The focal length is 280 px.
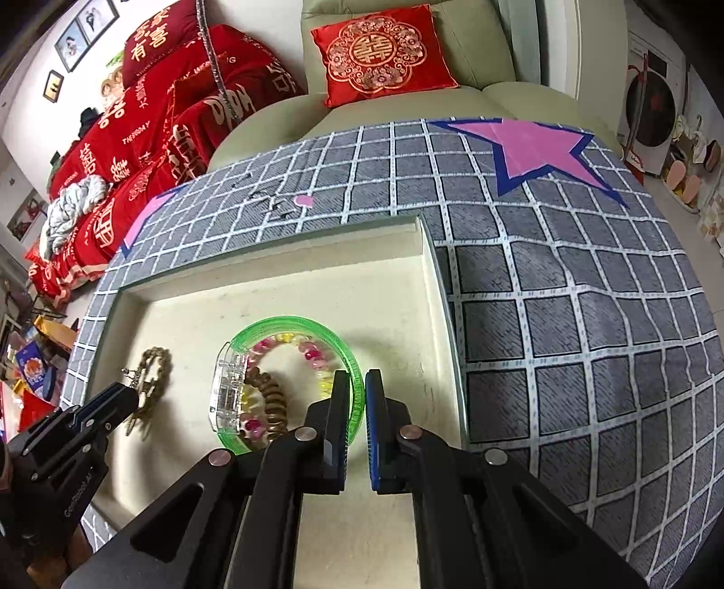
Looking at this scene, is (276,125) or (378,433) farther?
(276,125)

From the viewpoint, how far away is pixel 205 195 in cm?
32.1

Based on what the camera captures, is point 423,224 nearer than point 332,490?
No

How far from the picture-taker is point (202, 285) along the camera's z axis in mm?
205

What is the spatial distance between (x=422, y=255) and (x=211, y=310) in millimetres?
161

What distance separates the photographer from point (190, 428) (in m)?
0.150

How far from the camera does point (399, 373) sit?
0.142 metres

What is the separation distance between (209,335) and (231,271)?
0.050 m

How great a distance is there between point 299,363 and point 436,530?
0.127 meters

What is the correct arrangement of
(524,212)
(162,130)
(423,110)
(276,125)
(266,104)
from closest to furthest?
(524,212), (423,110), (276,125), (266,104), (162,130)

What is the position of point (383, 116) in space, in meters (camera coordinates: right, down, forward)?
(0.070, -0.461, 0.549)

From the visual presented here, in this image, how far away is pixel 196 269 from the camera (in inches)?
7.49

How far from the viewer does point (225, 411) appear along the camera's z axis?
4.45 inches

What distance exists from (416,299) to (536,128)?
30.2 centimetres

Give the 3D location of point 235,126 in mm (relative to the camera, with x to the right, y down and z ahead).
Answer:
(-389, -597, 702)

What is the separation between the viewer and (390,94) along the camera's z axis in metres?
0.623

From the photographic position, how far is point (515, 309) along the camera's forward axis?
0.144m
